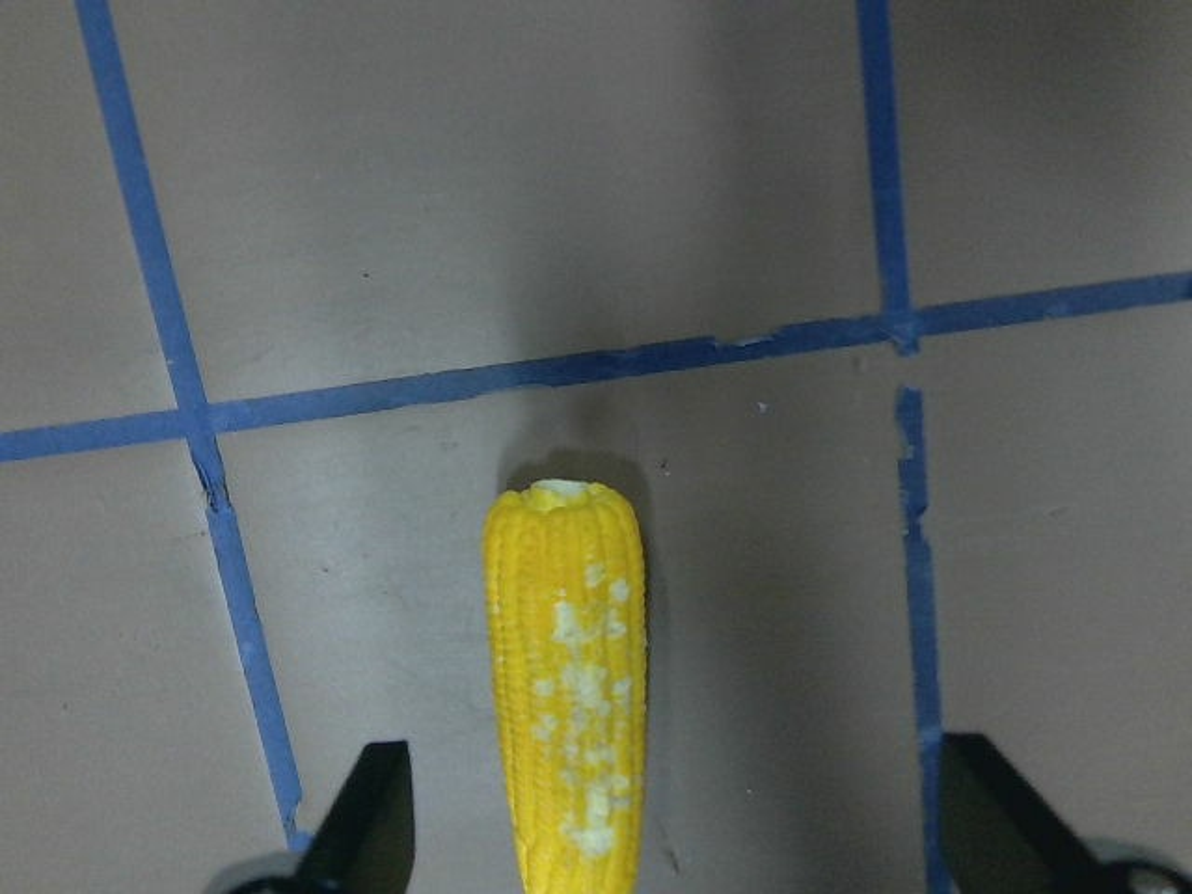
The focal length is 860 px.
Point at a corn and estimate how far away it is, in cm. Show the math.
Position in the image: (565, 568)
Edges: (493, 689), (644, 685)
Size in the image = sqrt((644 - 493)^2 + (689 - 685)^2) = 151 px
Physical size: about 4.8 cm
Distance = focal length * physical size / size in the image = 860 * 4.8 / 151 = 27.3 cm
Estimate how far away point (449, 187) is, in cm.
27.6
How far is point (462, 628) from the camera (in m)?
0.31
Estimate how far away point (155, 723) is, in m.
0.31
